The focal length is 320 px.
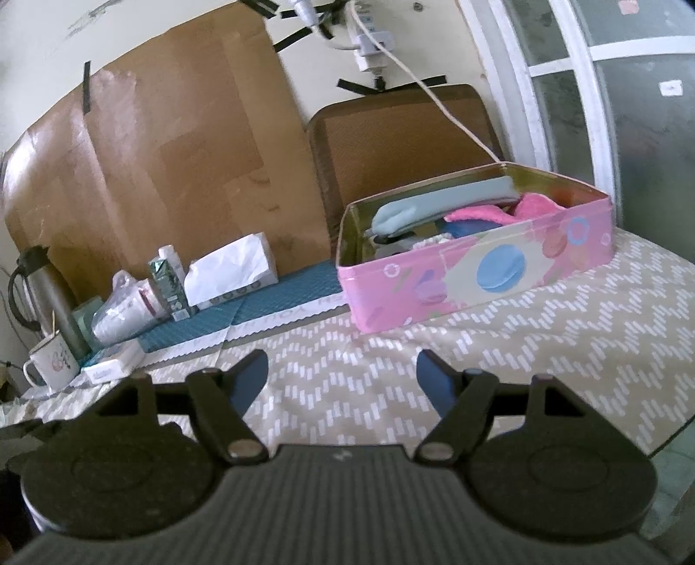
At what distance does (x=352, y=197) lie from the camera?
563 mm

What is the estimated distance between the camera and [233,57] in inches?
18.05

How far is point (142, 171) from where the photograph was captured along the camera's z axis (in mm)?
508

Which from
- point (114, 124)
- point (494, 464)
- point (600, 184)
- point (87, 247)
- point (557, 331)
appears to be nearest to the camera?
point (494, 464)

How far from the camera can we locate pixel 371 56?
462 millimetres

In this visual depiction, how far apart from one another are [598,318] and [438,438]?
230 mm

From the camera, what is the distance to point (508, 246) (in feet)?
0.82

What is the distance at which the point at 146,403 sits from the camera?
6.7 centimetres

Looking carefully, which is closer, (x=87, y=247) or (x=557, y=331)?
(x=557, y=331)

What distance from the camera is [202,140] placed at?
50.6cm

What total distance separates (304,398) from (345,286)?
0.10 meters

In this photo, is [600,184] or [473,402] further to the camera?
[600,184]

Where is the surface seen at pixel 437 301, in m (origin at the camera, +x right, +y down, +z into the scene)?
(0.086, 0.021, 0.277)

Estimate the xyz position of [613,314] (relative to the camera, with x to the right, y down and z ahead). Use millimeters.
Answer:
(221, 29, 191)

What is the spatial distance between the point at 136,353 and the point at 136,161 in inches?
14.29

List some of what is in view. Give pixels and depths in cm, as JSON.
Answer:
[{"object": "pink tin", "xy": [478, 270], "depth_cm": 26.2}]

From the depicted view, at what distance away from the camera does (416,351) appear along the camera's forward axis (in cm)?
24.6

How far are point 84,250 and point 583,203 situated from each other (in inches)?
34.32
